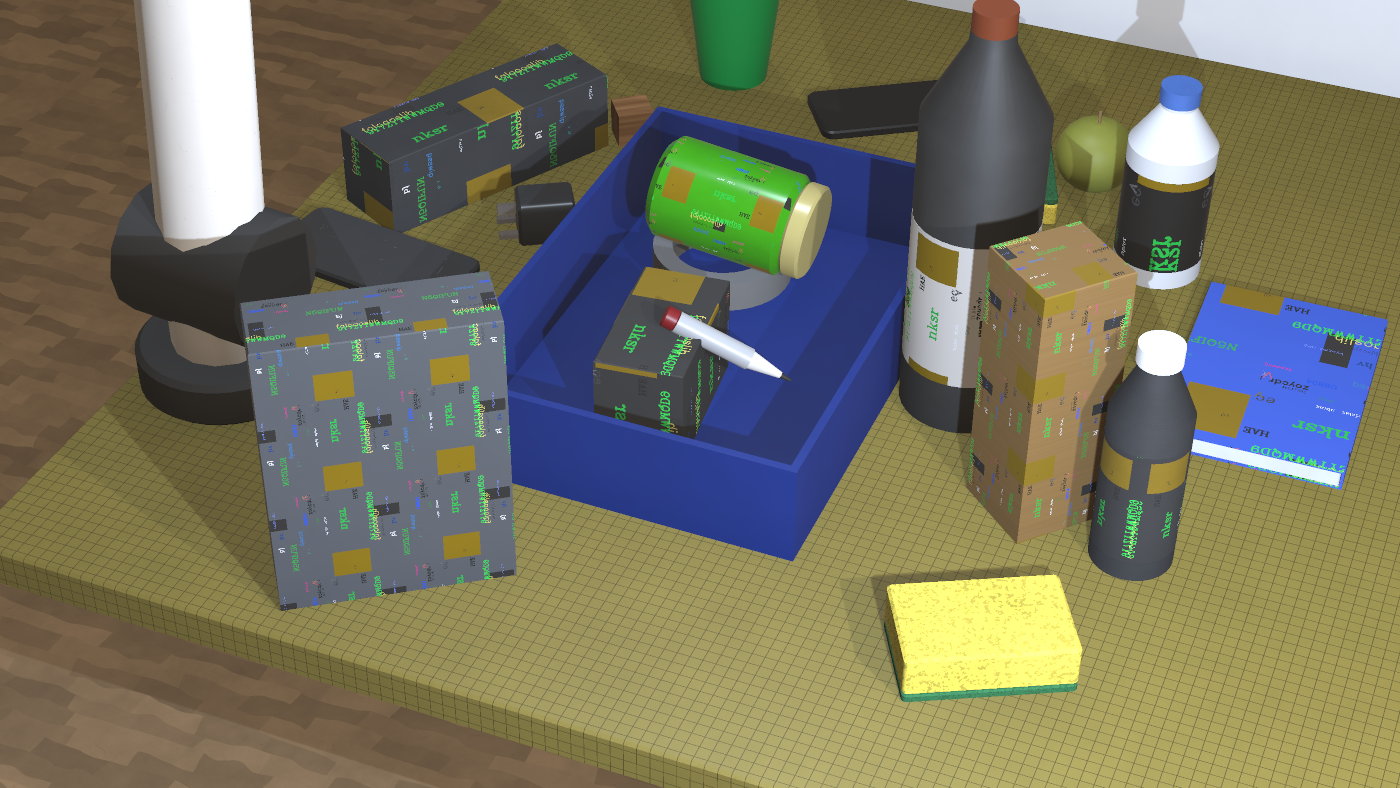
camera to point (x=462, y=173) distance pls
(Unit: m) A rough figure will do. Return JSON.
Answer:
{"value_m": 1.9}
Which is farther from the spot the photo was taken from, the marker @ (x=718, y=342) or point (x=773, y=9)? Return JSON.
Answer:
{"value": "point (x=773, y=9)"}
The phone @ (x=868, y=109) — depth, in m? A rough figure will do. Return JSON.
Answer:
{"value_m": 2.0}
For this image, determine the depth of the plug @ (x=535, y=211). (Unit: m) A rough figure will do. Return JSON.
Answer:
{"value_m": 1.9}
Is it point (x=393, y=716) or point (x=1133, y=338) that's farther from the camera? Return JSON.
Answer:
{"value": "point (x=393, y=716)"}
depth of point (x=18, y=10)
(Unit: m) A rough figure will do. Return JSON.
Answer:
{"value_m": 4.1}
